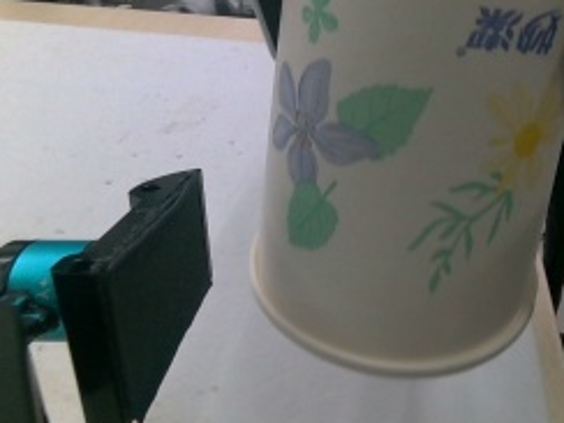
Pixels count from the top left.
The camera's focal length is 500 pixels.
Compute the depth of the spot at column 190, row 56 in camera coordinates. Measure in millimetres.
Answer:
440 mm
Compute the depth of the spot at column 317, row 368 in camera coordinates. Measure in millimetres.
Answer:
194 mm
Compute the depth of the spot at column 93, row 58 in camera coordinates. Measure in millimetres.
Answer:
437 mm
Compute the depth of the spot at column 243, row 213 in camera coordinates. Measure in millimetres.
Answer:
268 mm
Compute the depth of the spot at column 500, row 202 in camera coordinates. Measure in millimetres.
Answer:
79 mm
Compute the depth of the spot at column 340, row 229 in camera coordinates. Measure in millimetres.
Answer:
86 mm
Given 300 mm, is the spot at column 546, row 343 nearer the camera than that? Return a boolean.
Answer:
true
What's the spatial distance between the spot at column 243, row 213 and the spot at column 317, row 368? Measure in millimetres.
Answer:
101 mm
